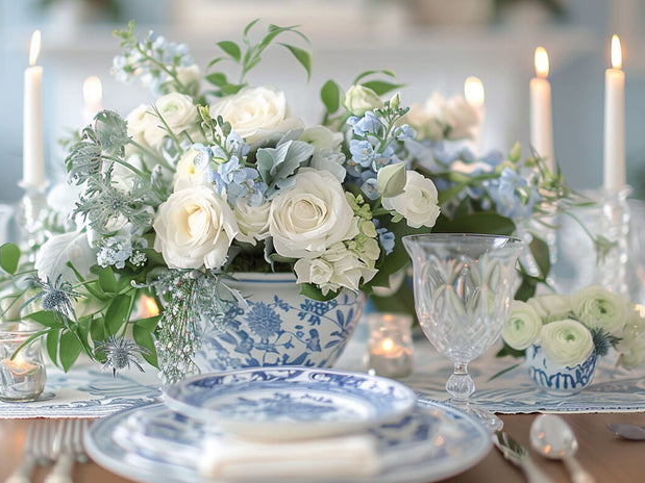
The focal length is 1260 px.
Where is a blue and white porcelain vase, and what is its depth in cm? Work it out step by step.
Location: (279, 327)
Endpoints: (202, 339), (361, 312)
Apparent span = sqrt((361 - 202)**2 + (339 - 312)**2) = 161 px
True span ~ 14.8 cm
Depth = focal length * true span / apparent span = 1260 * 14.8 / 161 = 115.8 cm
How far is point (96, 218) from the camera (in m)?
1.118
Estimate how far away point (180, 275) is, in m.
1.137
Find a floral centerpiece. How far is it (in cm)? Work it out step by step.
Location: (245, 200)
Endpoints: (3, 262), (516, 146)
Apparent span = sqrt((516 - 3)**2 + (262 - 146)**2) = 526 px
True span ~ 47.9 cm
Depth = focal length * true span / apparent span = 1260 * 47.9 / 526 = 114.7 cm
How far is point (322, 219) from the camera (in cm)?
109.4
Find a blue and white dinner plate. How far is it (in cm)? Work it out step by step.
Location: (289, 402)
Endpoints: (164, 398), (414, 402)
Apparent span = sqrt((414 - 164)**2 + (402 - 398)**2) = 250 px
True span ~ 19.7 cm
Depth = focal length * true span / apparent span = 1260 * 19.7 / 250 = 99.3 cm
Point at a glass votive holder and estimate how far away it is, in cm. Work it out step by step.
Location: (16, 363)
Endpoints: (10, 322), (21, 401)
Apparent span = sqrt((21 - 10)**2 + (401 - 322)**2) = 80 px
True span ~ 7.2 cm
Depth = focal length * true span / apparent span = 1260 * 7.2 / 80 = 113.4 cm
